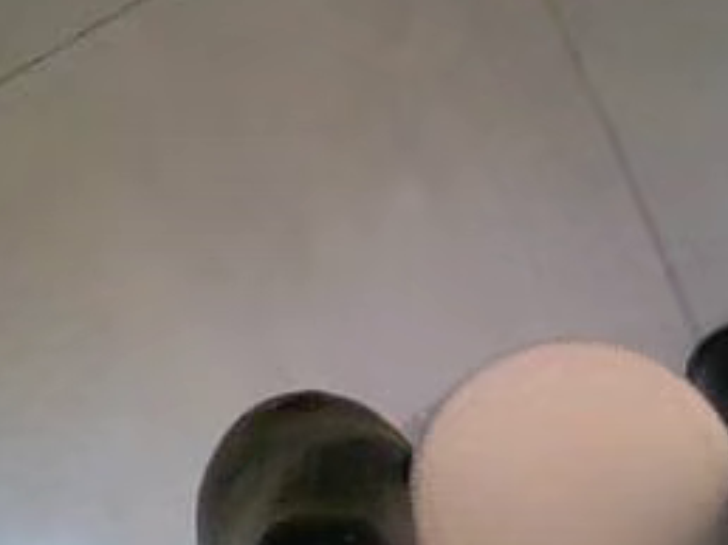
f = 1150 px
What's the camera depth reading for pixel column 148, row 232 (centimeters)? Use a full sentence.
The photo places pixel column 148, row 232 at a depth of 69.9 cm.
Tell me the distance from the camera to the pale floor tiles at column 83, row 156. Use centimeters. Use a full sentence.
The pale floor tiles at column 83, row 156 appear at a camera distance of 70.9 cm.
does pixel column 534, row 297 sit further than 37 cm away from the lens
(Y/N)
Y.
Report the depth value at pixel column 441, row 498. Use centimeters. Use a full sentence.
Pixel column 441, row 498 is at a depth of 8.7 cm.
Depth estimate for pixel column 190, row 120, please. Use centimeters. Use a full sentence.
The camera is separated from pixel column 190, row 120 by 69.0 cm.
